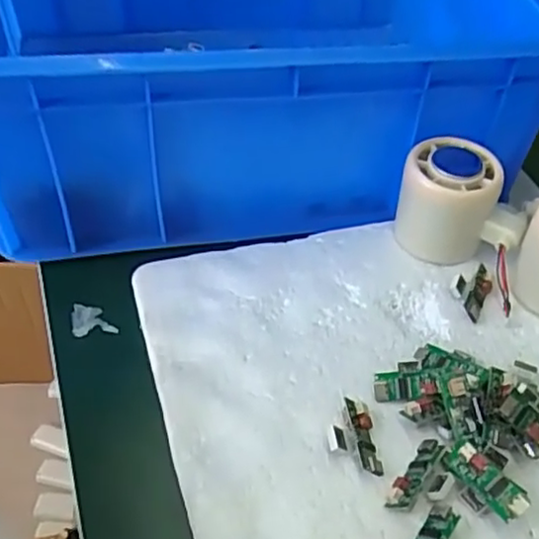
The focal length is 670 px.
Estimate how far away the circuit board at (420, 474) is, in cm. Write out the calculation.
Edge pixels: (439, 441), (390, 509)
Actual size ≈ 3.8 cm
Size in the image = sqrt((439 - 390)^2 + (509 - 441)^2) = 84 px
Distance from the camera = focal length * actual size / size in the image = 670 * 3.8 / 84 = 30.3 cm
